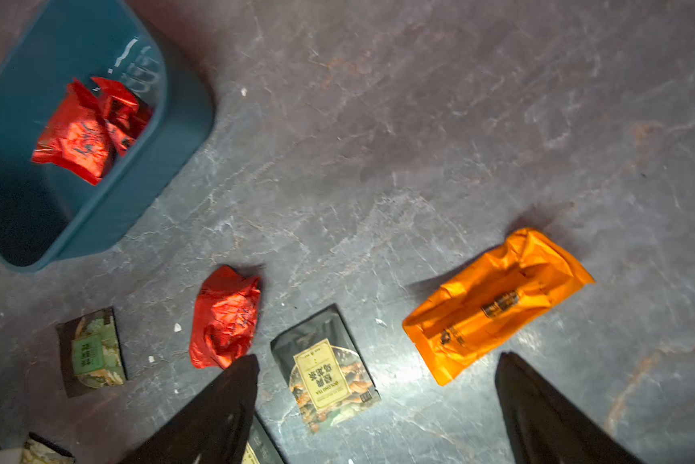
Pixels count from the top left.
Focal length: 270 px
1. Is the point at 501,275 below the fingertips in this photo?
no
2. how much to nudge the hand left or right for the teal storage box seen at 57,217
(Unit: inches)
14.1 left
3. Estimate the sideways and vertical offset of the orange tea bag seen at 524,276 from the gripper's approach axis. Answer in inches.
4.4 right; 1.5 down
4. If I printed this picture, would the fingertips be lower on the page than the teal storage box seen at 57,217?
yes
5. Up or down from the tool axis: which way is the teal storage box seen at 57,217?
down
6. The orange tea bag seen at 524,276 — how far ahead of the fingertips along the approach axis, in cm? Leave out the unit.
10.1
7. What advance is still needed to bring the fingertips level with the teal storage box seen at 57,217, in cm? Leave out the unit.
20.7
